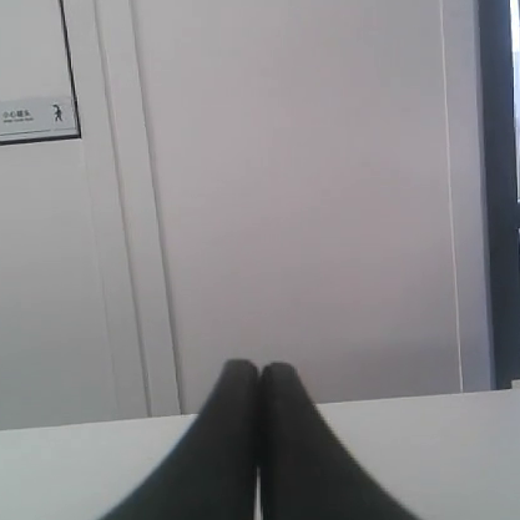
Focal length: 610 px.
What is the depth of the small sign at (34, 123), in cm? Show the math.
Physical span ~ 6.5 cm
Opposite edges: (33, 99), (36, 138)
Span in pixels = sqrt((36 - 33)**2 + (138 - 99)**2) = 39 px
Depth = focal length * physical span / span in pixels = 610 * 6.5 / 39 = 101.7 cm
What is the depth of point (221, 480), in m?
0.077
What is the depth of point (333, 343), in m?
1.066
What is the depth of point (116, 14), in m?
1.027
